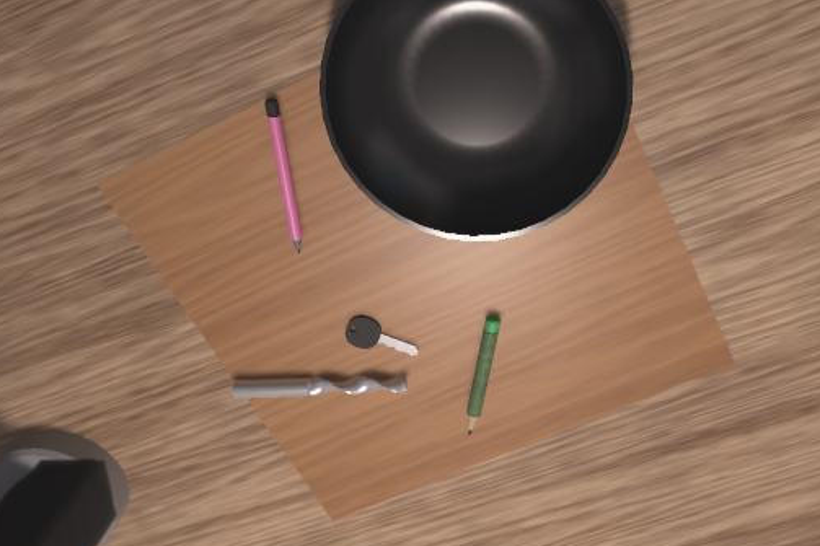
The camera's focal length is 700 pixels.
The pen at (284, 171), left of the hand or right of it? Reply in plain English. To center on the pen at (284, 171), the arm must translate left.
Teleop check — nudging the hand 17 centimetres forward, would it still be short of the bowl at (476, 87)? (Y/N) Y
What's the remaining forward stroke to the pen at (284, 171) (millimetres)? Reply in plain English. In the pointing direction, the distance still to close between the jaws and the pen at (284, 171) is 299 millimetres.
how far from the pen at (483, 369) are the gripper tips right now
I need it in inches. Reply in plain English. Measured from the fingertips, the pen at (483, 369) is 13.6 inches away.
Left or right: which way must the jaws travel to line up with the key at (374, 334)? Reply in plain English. In this image, the key at (374, 334) sits on the gripper's left.
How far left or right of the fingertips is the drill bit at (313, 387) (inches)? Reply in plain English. The left/right gap between the gripper fingers and the drill bit at (313, 387) measures 4.2 inches to the left.
